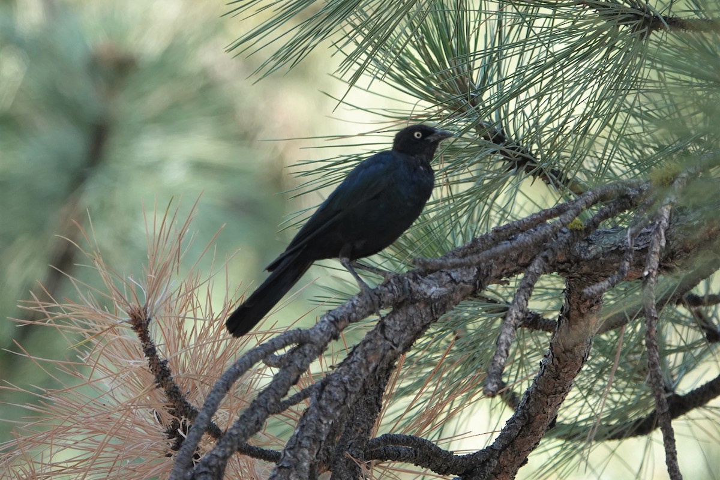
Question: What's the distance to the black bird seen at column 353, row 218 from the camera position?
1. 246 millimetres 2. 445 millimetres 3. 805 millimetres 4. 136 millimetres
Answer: 3.

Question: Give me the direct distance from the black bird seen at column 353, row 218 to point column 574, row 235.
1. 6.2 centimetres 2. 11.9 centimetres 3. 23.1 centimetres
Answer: 3.

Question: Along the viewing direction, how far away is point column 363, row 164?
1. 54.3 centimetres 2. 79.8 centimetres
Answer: 2.

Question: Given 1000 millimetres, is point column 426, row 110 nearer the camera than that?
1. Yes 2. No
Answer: 1.

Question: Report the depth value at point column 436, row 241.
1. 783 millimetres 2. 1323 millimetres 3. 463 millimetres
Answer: 1.

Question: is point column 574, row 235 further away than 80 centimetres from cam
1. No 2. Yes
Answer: 1.

